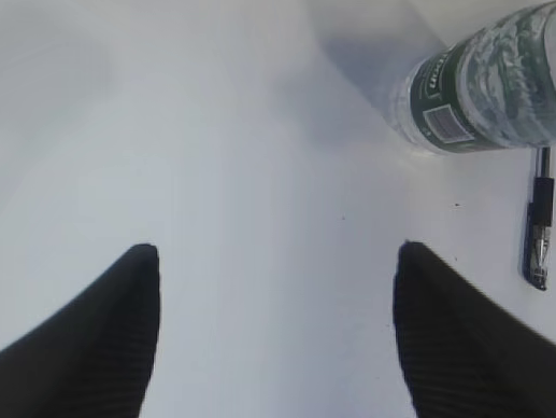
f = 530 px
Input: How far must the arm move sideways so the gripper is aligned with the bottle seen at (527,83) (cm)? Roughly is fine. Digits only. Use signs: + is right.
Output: 10
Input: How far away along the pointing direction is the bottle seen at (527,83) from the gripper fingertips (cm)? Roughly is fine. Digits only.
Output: 10
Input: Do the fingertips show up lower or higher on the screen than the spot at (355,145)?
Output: lower
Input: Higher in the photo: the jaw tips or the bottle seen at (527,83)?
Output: the bottle seen at (527,83)
